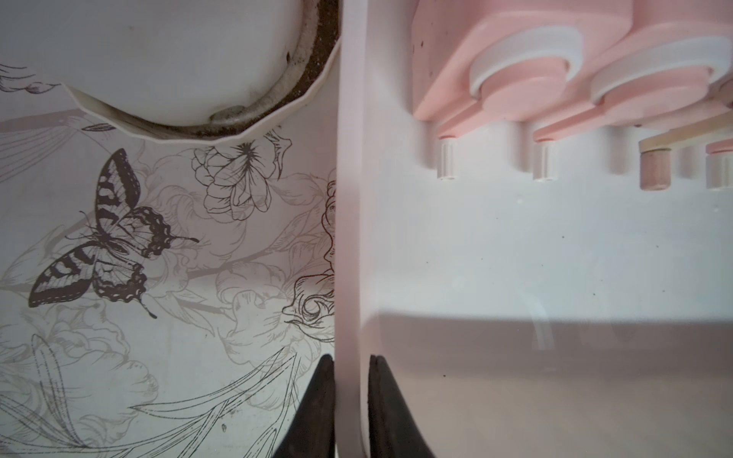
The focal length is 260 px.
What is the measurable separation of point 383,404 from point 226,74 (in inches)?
5.11

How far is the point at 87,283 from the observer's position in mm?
139

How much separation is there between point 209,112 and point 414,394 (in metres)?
0.177

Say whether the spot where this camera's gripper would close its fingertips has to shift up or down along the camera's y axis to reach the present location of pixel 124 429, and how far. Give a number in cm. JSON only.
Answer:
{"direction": "down", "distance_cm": 5.4}

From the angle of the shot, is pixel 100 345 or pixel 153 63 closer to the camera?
pixel 153 63

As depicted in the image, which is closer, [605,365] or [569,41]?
[569,41]

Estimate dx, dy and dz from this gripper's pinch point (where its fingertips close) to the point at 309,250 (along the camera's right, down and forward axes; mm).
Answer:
(-26, -36, 52)

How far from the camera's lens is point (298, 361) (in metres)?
0.146

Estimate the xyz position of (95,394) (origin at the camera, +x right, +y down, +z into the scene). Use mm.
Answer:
(-139, 86, 138)

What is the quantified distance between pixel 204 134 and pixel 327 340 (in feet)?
0.422

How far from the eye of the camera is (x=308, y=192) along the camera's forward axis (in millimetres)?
148

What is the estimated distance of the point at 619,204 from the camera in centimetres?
14.8

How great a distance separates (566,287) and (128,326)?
0.247 m

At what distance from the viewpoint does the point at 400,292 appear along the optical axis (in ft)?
0.471

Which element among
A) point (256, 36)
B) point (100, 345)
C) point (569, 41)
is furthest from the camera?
point (100, 345)

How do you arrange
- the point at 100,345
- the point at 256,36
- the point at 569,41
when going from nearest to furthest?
the point at 569,41 → the point at 256,36 → the point at 100,345

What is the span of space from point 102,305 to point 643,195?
0.311 metres

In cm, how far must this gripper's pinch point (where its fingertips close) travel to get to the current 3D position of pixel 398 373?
6.0

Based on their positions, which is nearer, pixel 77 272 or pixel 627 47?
pixel 627 47

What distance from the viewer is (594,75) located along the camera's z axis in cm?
9.4

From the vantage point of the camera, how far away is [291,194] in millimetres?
148

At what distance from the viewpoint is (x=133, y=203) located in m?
0.142

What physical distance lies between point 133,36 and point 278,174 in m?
0.079

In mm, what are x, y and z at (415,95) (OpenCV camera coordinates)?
(33, -64, 136)

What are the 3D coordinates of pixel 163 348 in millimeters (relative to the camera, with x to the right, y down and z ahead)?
(-105, 64, 141)

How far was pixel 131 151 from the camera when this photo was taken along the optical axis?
5.62 inches

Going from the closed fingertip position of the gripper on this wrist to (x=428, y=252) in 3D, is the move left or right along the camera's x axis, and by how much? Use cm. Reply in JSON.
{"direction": "right", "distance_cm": 4.1}
